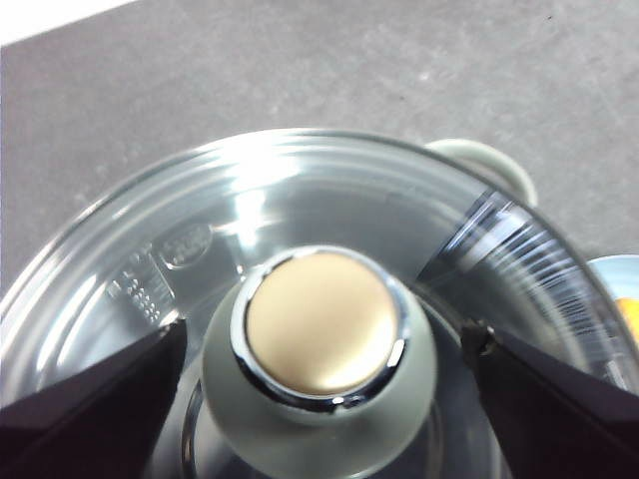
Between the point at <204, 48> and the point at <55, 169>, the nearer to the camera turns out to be the point at <55, 169>.
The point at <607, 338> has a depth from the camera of 0.179 m.
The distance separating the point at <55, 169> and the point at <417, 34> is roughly 0.378 m.
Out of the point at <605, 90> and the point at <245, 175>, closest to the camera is the point at <245, 175>.
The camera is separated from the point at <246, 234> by 0.218 m.
